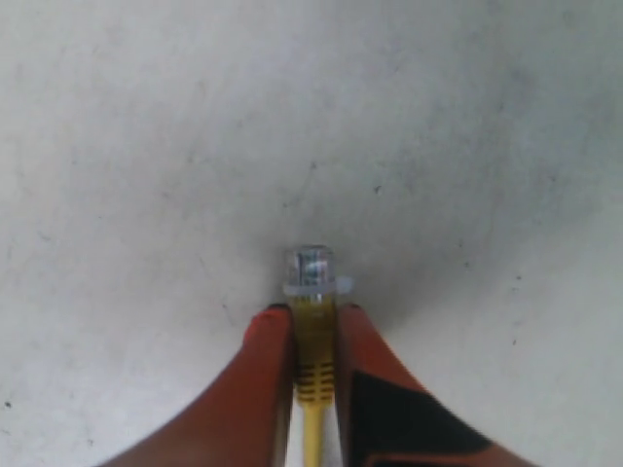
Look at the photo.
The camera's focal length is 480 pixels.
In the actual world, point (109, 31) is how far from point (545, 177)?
0.122 meters
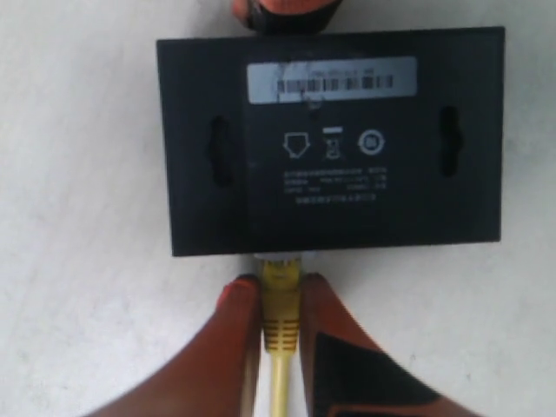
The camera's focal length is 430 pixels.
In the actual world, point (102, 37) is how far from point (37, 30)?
0.019 meters
